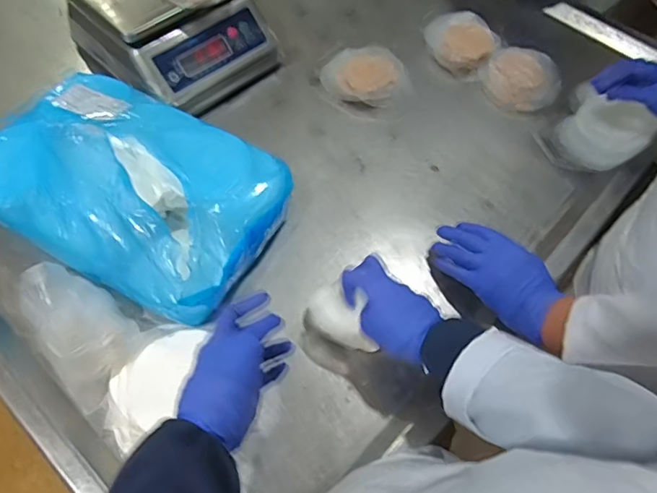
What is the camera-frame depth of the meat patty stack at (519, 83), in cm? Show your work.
Opposite edges: (479, 78), (560, 78)
Actual size across the view ≈ 13.8 cm
Size in pixels = 560 − 479 = 81 px
Focal length ≈ 510 px
Distance = focal length × actual size ÷ size in pixels = 510 × 13.8 ÷ 81 = 86.9 cm
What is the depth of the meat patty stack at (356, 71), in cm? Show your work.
Opposite edges: (319, 79), (404, 70)
Actual size across the view ≈ 14.1 cm
Size in pixels = √((404 − 319)² + (79 − 70)²) = 85 px
Distance = focal length × actual size ÷ size in pixels = 510 × 14.1 ÷ 85 = 84.6 cm
